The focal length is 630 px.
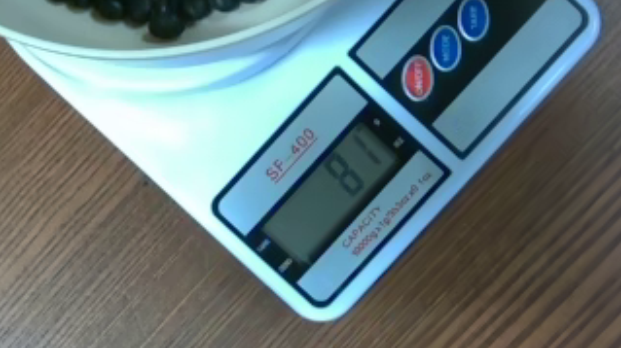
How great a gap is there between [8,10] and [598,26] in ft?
0.655

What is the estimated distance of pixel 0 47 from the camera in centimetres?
24.5

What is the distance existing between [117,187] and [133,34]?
67 millimetres

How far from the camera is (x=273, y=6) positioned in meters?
0.207

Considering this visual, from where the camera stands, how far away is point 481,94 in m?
0.235

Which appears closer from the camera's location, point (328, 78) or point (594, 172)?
point (328, 78)

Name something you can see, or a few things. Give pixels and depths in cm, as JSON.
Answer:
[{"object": "bowl", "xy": [74, 26], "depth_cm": 19.8}]

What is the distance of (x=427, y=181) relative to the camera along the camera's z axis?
232 millimetres

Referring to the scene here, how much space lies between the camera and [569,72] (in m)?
0.256

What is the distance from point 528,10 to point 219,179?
124 millimetres

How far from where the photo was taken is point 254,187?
22.3 cm

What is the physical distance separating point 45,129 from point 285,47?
0.337 ft

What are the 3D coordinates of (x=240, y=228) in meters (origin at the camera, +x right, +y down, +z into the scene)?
(-0.025, 0.019, 0.223)

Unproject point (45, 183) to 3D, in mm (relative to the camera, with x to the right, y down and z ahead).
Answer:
(-106, 4, 241)

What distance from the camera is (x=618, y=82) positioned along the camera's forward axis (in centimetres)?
25.7

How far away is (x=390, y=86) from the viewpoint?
23.1cm

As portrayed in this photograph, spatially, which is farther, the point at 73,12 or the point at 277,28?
the point at 73,12

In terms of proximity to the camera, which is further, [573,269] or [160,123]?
[573,269]
